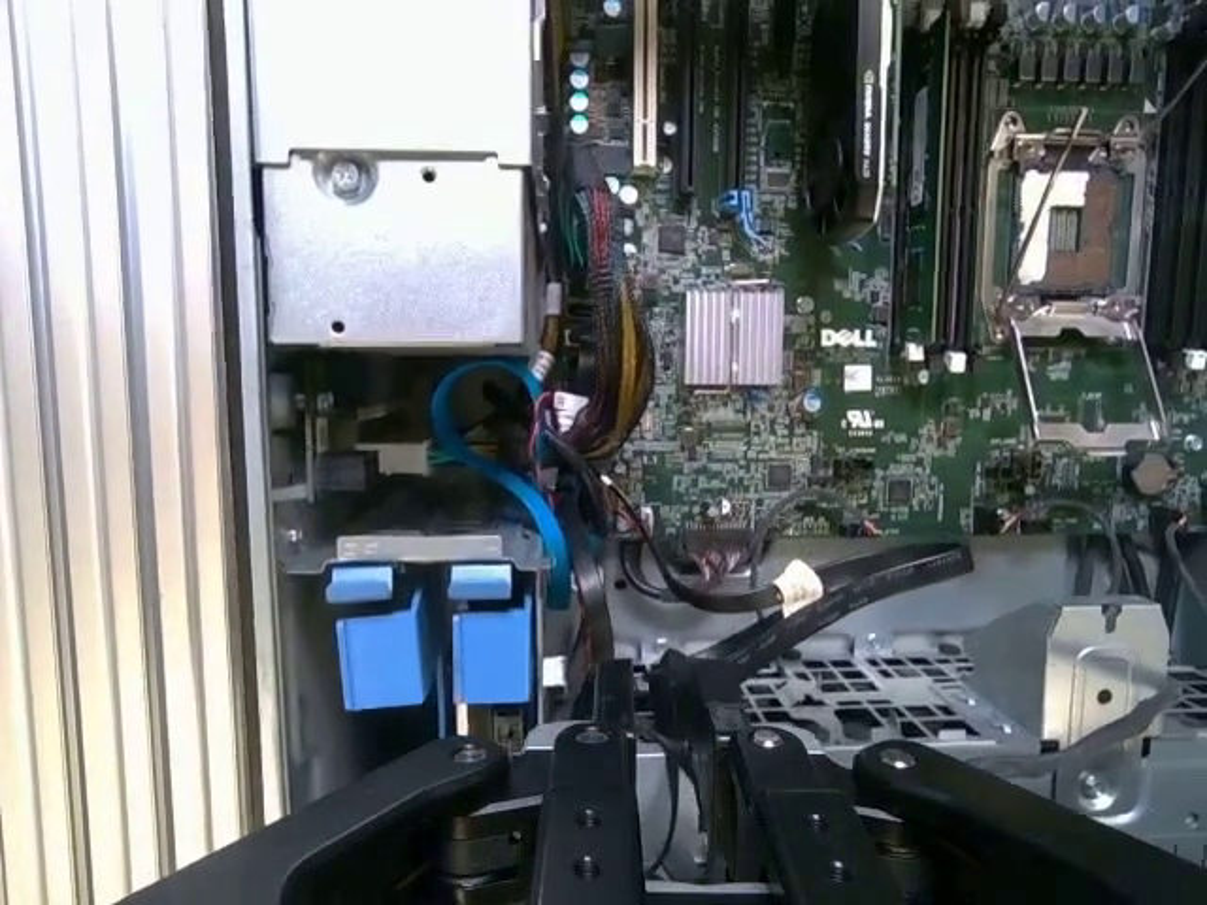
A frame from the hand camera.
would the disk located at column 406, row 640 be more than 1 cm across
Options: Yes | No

Yes

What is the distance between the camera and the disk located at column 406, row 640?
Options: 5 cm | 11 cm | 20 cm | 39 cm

20 cm

